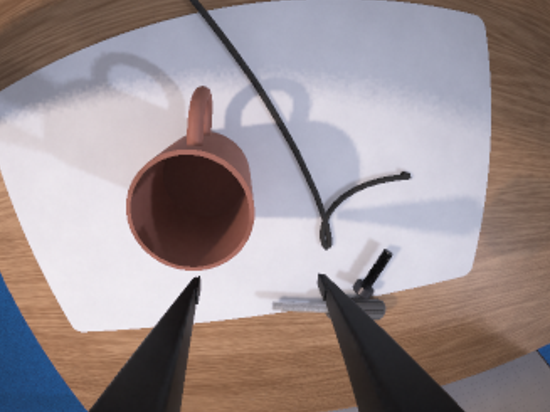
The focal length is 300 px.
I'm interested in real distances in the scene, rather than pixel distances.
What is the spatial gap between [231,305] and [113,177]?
0.584 feet

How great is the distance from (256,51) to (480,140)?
0.24 m

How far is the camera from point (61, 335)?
12.11 inches

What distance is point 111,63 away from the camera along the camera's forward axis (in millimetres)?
212

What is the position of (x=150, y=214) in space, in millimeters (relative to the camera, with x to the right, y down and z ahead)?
(-89, 5, 204)

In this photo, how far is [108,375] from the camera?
1.117 feet

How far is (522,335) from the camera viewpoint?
1.358 ft

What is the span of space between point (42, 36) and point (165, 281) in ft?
0.92

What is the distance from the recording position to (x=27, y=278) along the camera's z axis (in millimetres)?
273

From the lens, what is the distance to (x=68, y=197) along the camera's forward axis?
24.6 centimetres

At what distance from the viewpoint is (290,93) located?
0.789 ft

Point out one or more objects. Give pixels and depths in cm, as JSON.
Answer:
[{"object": "screwdriver", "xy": [370, 306], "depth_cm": 30.5}, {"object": "bolt", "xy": [369, 278], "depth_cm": 29.6}, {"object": "mug", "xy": [194, 197], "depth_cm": 25.9}]

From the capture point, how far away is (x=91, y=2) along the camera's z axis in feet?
0.62

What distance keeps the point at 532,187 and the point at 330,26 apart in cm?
31.9

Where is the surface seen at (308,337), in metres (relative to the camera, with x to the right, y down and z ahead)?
(0.043, 0.156, 0.340)
